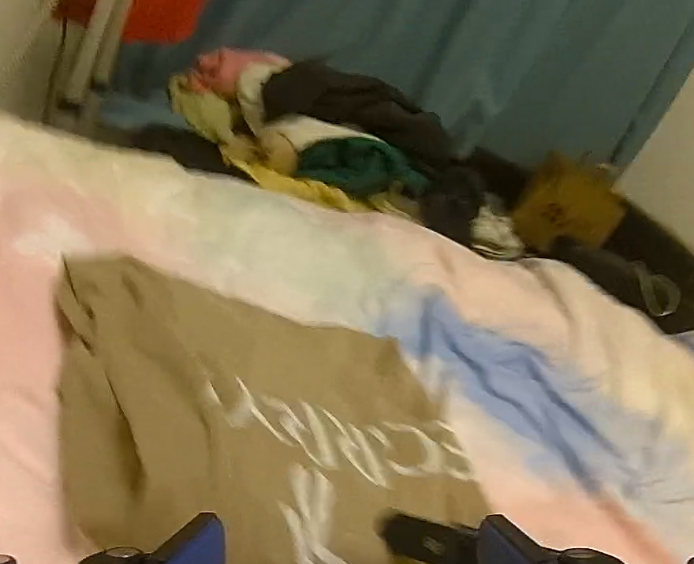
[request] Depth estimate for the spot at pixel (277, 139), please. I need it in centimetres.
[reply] About 114.3 centimetres.
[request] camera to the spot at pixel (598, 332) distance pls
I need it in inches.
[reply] About 25.6 inches.
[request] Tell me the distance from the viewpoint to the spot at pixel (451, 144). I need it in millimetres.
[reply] About 1273 millimetres.
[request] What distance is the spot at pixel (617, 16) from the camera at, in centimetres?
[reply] About 152.3 centimetres.
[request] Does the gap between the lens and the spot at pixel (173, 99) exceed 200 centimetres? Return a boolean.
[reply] False
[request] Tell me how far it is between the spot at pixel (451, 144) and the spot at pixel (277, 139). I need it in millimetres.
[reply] About 391 millimetres.
